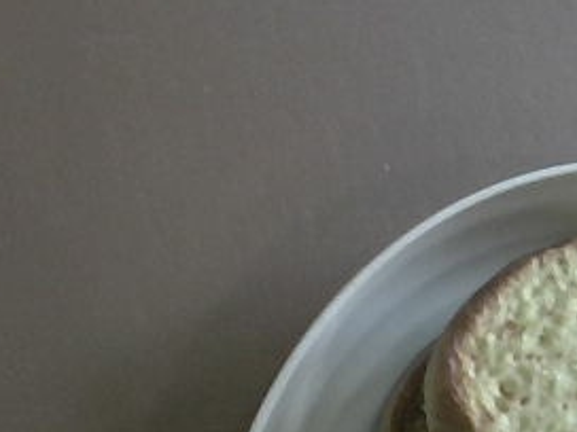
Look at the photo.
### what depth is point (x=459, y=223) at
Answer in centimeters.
Roughly 20.3 centimeters.

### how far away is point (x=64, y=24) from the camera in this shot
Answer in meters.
Roughly 0.222 meters.

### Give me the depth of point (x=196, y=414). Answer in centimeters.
Roughly 20.7 centimeters.

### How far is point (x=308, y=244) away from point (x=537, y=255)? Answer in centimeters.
Roughly 5.5 centimeters.

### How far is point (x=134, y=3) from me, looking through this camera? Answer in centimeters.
Roughly 22.7 centimeters.

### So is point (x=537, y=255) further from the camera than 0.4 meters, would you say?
Nope.

